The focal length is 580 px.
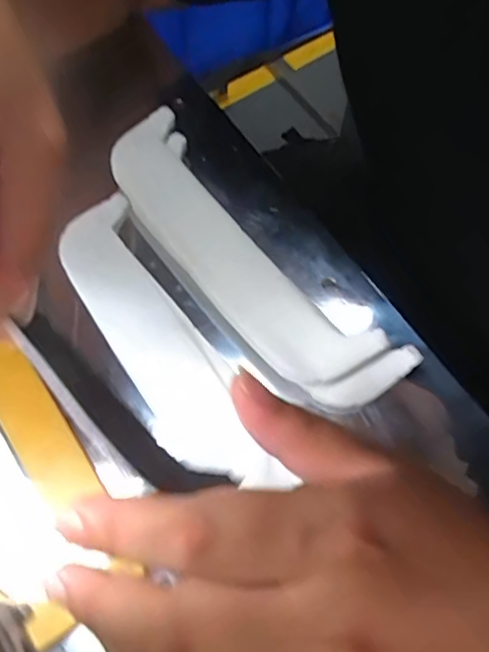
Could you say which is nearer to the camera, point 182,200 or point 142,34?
point 182,200

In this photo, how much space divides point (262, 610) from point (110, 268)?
0.730 feet

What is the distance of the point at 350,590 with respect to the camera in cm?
15.3

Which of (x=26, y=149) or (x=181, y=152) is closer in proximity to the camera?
(x=26, y=149)

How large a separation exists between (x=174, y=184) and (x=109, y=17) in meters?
0.107

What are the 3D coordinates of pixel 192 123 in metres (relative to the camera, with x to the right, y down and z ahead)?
(-0.033, -0.131, 0.378)

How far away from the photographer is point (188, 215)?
348mm

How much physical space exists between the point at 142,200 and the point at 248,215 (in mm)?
64

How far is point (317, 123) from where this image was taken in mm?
1015

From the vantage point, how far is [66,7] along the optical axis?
0.988ft

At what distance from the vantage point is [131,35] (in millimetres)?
401

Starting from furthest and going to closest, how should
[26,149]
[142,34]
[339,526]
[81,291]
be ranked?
[142,34]
[81,291]
[26,149]
[339,526]

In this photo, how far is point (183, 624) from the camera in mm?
154

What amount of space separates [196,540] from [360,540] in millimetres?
45

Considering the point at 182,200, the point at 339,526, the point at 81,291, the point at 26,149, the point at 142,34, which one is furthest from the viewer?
the point at 142,34

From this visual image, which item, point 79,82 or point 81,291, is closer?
point 81,291

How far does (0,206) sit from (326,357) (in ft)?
0.557

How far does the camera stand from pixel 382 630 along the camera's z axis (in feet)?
0.505

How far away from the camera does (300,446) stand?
19.9 cm

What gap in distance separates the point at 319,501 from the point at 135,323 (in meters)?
0.185

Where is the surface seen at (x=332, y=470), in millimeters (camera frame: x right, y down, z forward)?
(30, 50, 197)

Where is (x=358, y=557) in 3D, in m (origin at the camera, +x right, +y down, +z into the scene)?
(0.031, 0.063, 0.155)

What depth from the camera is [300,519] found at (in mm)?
159
